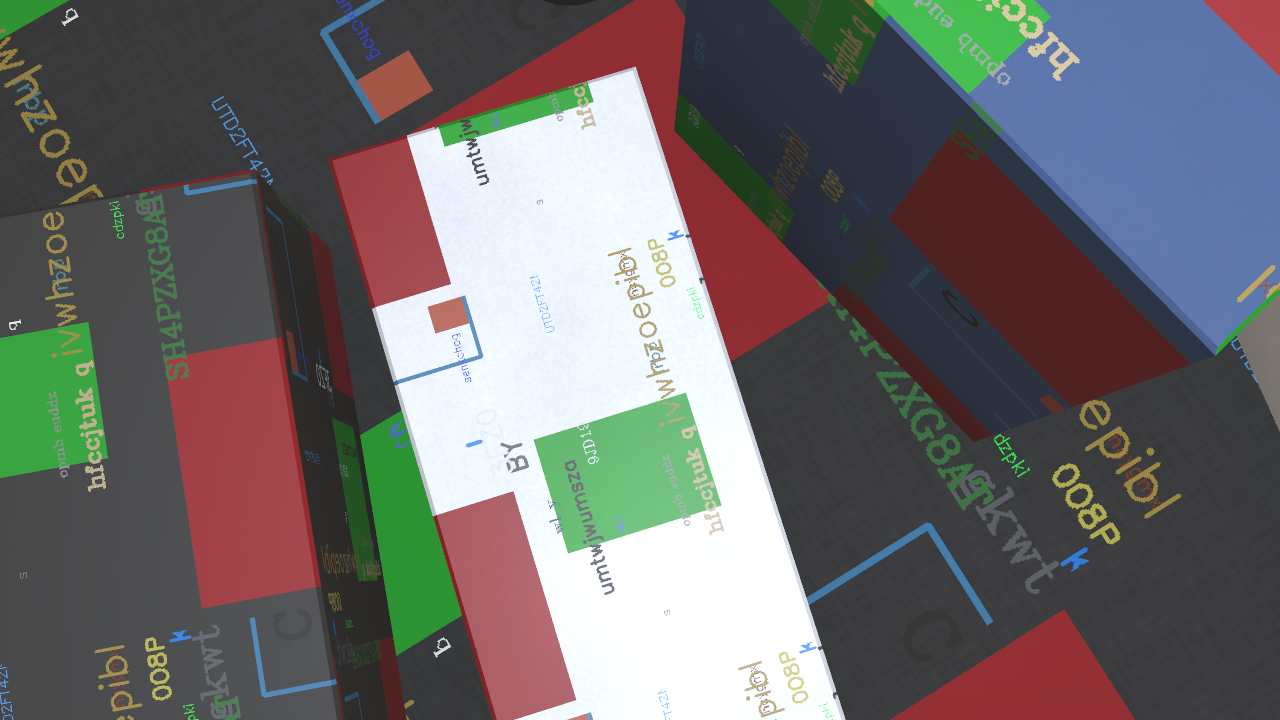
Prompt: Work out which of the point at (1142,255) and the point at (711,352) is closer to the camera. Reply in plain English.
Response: From the camera's viewpoint, the closer of the point at (1142,255) and the point at (711,352) is the point at (1142,255).

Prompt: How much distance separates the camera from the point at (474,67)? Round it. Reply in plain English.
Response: The point at (474,67) has a depth from the camera of 38 centimetres.

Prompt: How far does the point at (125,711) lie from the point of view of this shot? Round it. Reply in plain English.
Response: In this image, the depth of the point at (125,711) is roughly 28 centimetres.

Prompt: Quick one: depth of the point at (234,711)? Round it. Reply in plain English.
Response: From the viewpoint of this photo, the point at (234,711) is 28 centimetres away.

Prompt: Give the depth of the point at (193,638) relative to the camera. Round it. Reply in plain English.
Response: From where the picture was taken, the point at (193,638) is about 29 centimetres away.

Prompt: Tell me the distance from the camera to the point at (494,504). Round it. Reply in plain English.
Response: Looking through the camera, the point at (494,504) is about 29 centimetres away.

